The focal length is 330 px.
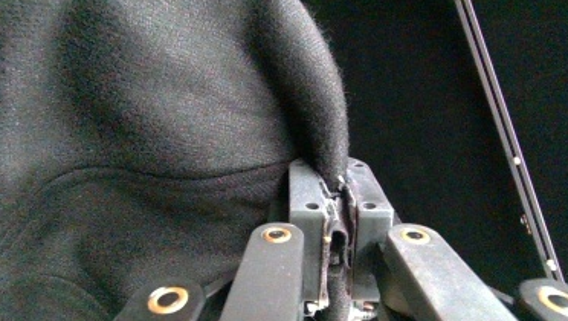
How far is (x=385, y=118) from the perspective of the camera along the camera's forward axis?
3.445 ft

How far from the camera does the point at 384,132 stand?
1.061 metres

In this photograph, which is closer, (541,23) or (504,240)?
(541,23)

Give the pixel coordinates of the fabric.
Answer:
(165, 115)

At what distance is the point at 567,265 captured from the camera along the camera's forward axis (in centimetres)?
91.0

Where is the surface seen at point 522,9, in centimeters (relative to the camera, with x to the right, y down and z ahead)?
(62.2, -39.2, 83.9)

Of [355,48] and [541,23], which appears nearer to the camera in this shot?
[541,23]

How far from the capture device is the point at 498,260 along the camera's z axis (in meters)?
0.988

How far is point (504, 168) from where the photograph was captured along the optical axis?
3.042 feet

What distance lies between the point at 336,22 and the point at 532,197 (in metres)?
0.779

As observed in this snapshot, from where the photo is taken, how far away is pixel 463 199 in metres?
0.997

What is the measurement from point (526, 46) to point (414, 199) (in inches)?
20.64

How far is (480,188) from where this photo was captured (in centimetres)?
96.9

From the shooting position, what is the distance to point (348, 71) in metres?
1.066

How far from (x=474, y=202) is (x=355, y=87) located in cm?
51.3

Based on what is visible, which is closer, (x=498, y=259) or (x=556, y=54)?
(x=556, y=54)

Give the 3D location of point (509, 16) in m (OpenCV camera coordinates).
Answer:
(0.595, -0.381, 0.852)

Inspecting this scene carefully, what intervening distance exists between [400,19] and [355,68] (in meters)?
0.190
